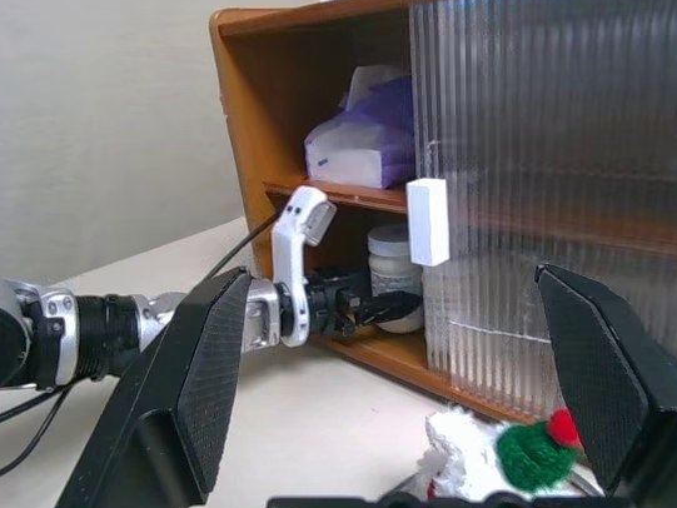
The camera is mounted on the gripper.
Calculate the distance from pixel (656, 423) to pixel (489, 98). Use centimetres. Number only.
24.1

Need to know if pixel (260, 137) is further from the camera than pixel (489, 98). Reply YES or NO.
YES.

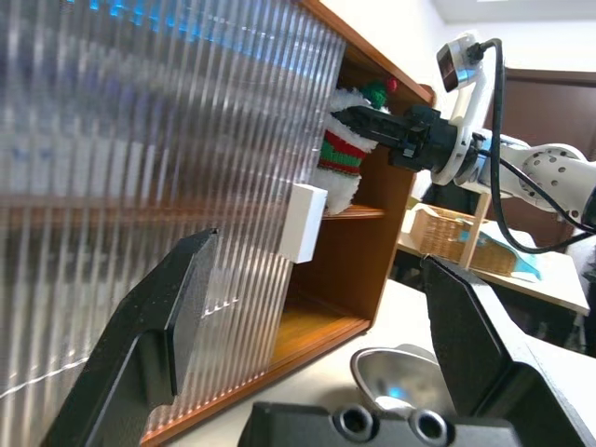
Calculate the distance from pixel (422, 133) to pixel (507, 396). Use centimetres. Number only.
31.1

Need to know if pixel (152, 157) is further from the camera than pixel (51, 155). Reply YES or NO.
YES.

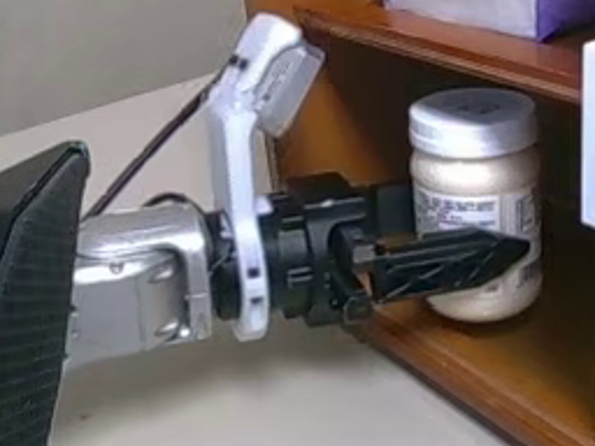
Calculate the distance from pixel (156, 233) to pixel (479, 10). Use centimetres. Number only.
15.1

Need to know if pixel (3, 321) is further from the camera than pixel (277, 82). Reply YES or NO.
NO.

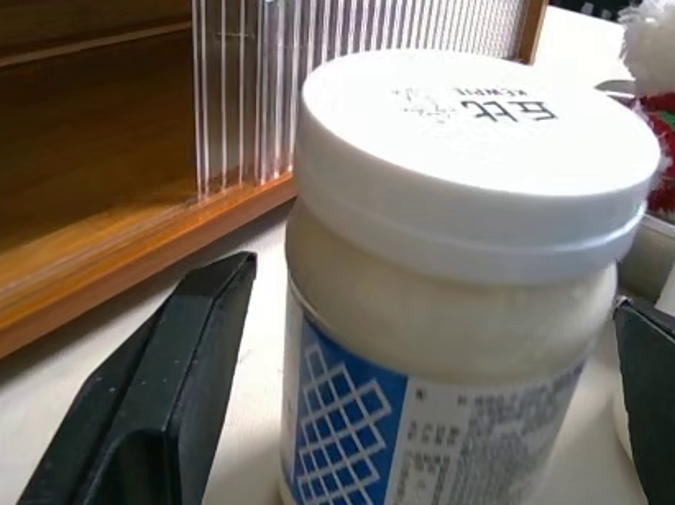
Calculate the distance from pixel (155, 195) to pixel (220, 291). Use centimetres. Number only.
14.0

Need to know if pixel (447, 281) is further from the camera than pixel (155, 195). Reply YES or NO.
NO.

